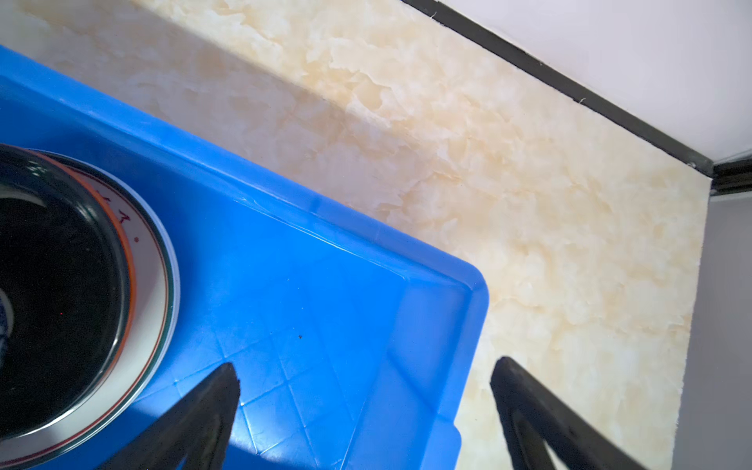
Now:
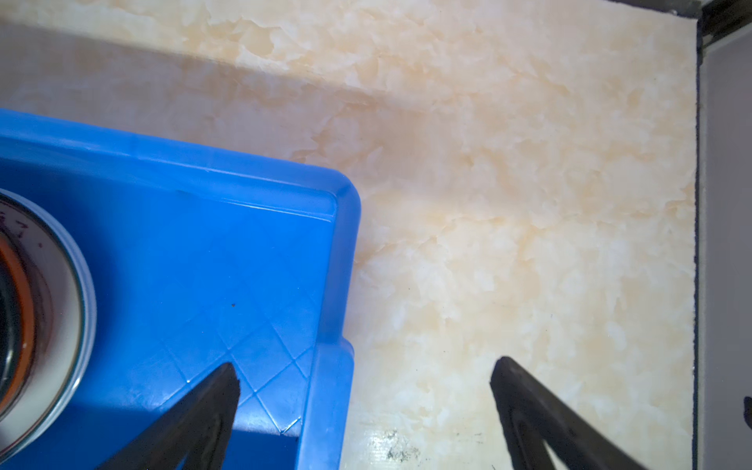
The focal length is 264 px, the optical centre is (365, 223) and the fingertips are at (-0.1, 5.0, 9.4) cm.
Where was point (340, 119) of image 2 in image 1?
[426, 184]
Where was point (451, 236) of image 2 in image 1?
[499, 313]
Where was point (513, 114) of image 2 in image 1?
[566, 218]
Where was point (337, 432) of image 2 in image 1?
out of view
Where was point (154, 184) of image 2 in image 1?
[251, 203]
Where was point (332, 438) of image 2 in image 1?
out of view
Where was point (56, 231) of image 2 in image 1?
[161, 233]
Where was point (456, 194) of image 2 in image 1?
[510, 277]
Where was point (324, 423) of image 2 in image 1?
out of view
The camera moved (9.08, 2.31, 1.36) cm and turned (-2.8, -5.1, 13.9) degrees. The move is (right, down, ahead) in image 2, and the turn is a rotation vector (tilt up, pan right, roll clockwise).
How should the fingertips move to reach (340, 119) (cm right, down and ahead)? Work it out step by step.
In image 1: (426, 184)
Lens distortion: small
Corrected for the turn = (426, 184) rotated by (2.8, 5.1, -13.9) degrees = (439, 153)
Disparity in x = 439 - 340 = 99 px
Pixels from centre = 439 - 365 = 74 px
Depth = (focal length · move right - pixels from centre · move ahead) / disparity = (264 · 9.08 - 74 · 1.36) / 99 = (2397.12 - 100.64) / 99 = 2296.48 / 99 = 23.2 cm
Right of the camera ≈ -2.2 cm
Down from the camera ≈ -8.6 cm
From the fingertips = (right, down, depth) - fingertips = (-2.2, -8.6, 23.2) - (-0.1, 5.0, 9.4) = (-2.1, -13.6, 13.8) cm
Between the fingers? no
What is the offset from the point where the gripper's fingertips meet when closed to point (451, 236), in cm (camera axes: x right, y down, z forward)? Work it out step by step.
In image 1: (499, 313)
Lens distortion: small
Corrected for the turn = (499, 313) rotated by (2.8, 5.1, -13.9) degrees = (545, 264)
Disparity in x = 545 - 451 = 94 px
Pixels from centre = 545 - 365 = 180 px
Depth = (focal length · move right - pixels from centre · move ahead) / disparity = (264 · 9.08 - 180 · 1.36) / 94 = (2397.12 - 244.8) / 94 = 2152.32 / 94 = 22.9 cm
Right of the camera ≈ 7.4 cm
Down from the camera ≈ 1.0 cm
From the fingertips = (right, down, depth) - fingertips = (7.4, 1.0, 22.9) - (-0.1, 5.0, 9.4) = (7.5, -4.0, 13.5) cm
Between the fingers? no
